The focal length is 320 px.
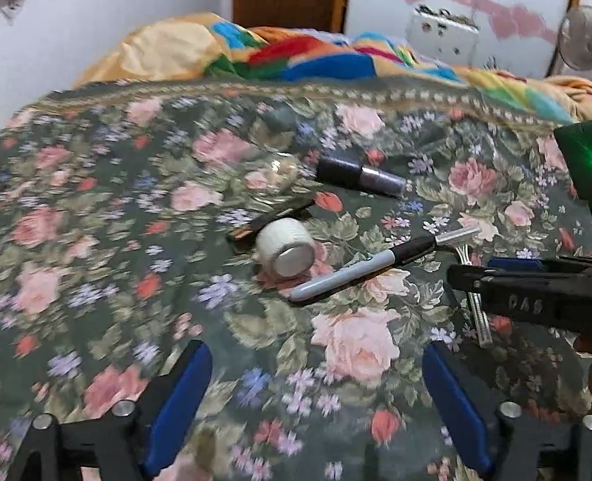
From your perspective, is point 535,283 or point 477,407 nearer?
point 477,407

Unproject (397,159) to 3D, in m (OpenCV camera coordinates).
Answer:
(0.104, -0.085, 0.306)

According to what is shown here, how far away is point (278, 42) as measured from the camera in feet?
1.685

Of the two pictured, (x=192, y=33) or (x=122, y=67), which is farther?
(x=192, y=33)

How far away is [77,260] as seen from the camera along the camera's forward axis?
8.90 inches

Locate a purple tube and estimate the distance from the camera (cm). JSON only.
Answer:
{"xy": [362, 176], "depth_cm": 28.2}

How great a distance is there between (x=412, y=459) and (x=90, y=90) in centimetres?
60.7

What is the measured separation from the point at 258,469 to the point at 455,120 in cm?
37.7

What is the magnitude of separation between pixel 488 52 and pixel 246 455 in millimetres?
2228

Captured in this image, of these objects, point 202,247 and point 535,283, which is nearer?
point 535,283

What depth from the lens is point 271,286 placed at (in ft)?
0.689

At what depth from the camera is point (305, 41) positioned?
475 millimetres

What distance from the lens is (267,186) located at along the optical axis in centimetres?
28.5

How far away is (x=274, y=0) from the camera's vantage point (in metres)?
1.965

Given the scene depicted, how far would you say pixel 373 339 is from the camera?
0.604ft

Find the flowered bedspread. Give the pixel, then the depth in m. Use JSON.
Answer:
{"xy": [61, 240], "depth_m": 0.237}

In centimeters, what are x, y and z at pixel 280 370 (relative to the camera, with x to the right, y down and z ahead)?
(-1.0, 7.5, 17.0)

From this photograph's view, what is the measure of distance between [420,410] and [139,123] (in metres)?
0.405

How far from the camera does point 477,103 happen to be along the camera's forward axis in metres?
0.322
